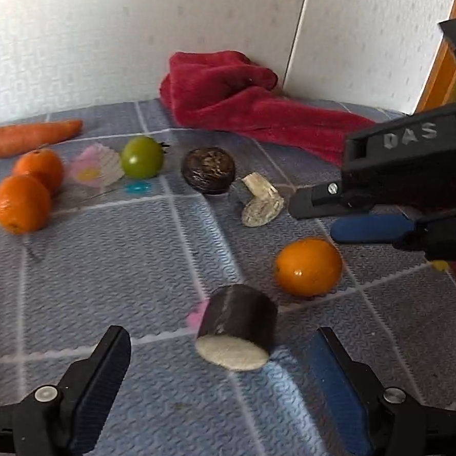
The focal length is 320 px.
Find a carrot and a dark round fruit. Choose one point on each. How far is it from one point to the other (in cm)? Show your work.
Carrot: pixel (9, 139), depth ≈ 22.3 cm
Dark round fruit: pixel (209, 170), depth ≈ 22.3 cm
Offset in the image plane ≈ 18.3 cm
Depth offset = 22.3 - 22.3 = 0.0 cm
Total distance = √(offset in the image plane² + depth offset²) = √(18.3² + 0.0²) = 18.3 cm
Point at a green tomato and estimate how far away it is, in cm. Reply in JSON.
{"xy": [143, 156], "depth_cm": 22.1}
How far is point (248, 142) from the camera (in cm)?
30.2
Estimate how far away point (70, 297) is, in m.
0.160
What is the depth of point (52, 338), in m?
0.142
